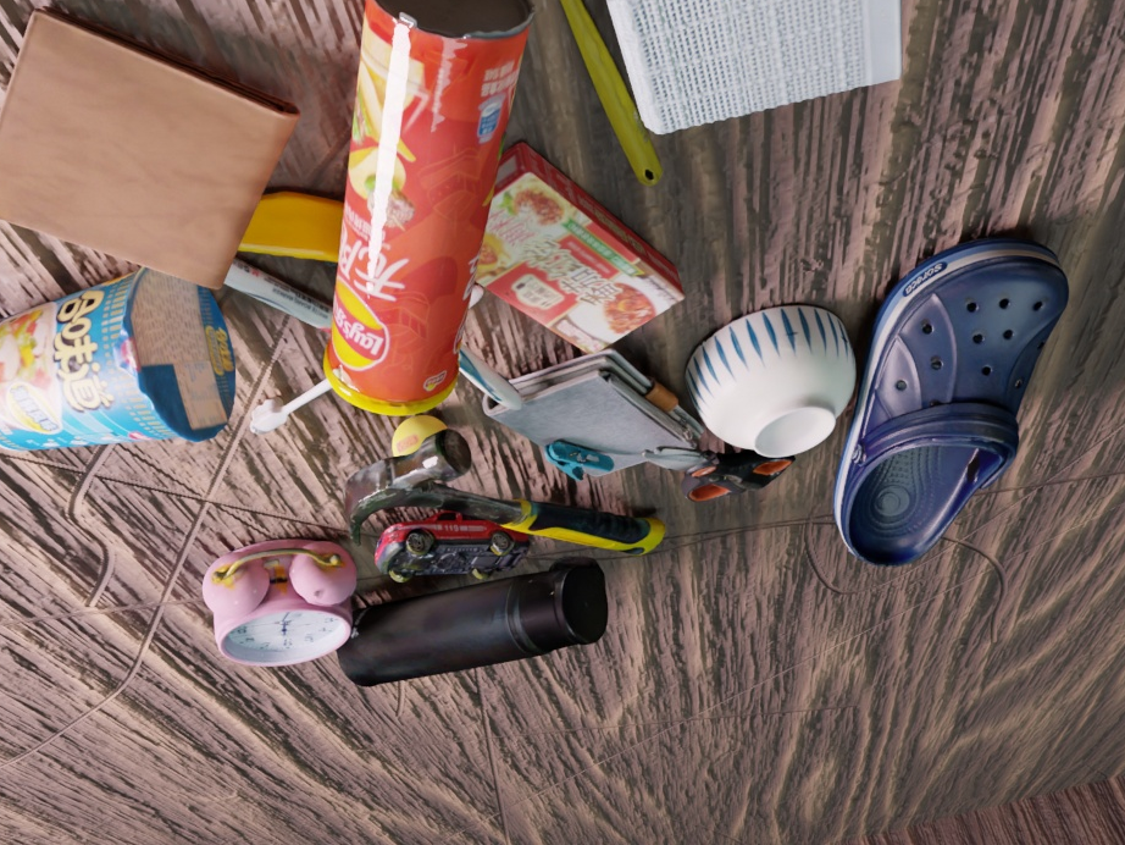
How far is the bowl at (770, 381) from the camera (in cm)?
76.4
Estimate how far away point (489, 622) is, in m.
0.880
